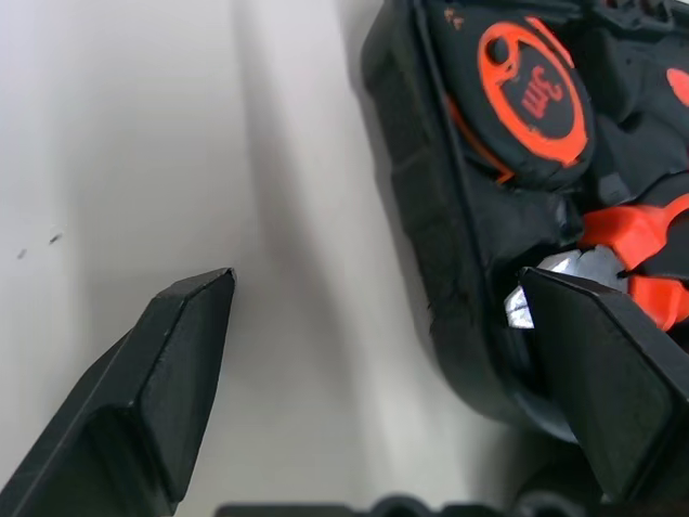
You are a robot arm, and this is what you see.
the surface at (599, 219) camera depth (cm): 13.1
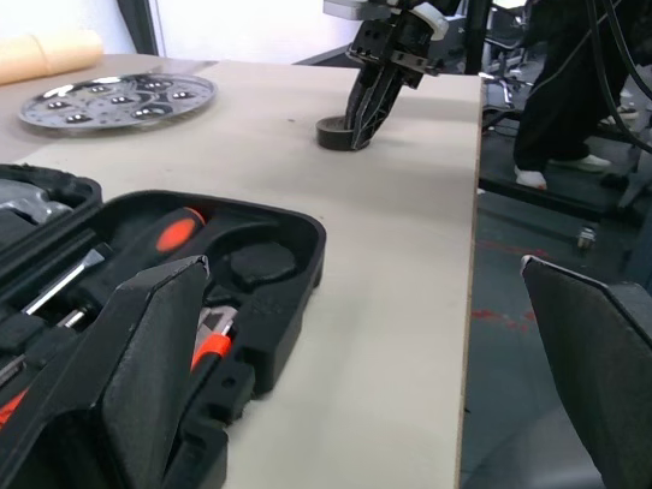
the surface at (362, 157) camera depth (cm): 39.6
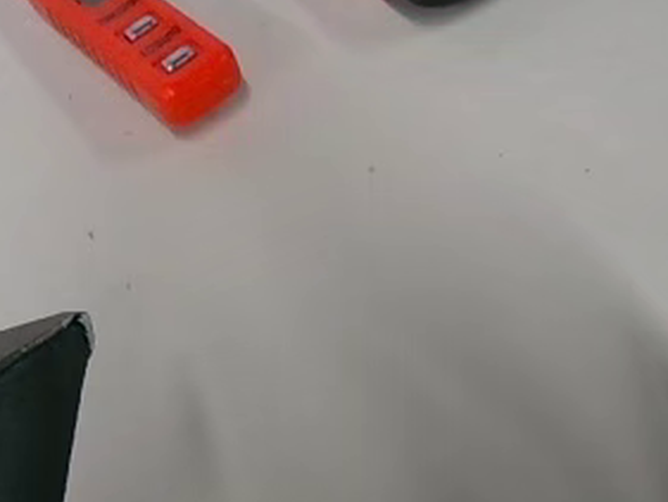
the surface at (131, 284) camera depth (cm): 15.4
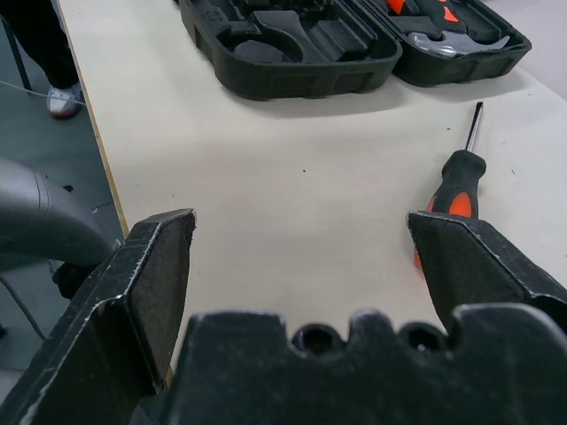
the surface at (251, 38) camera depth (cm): 25.1
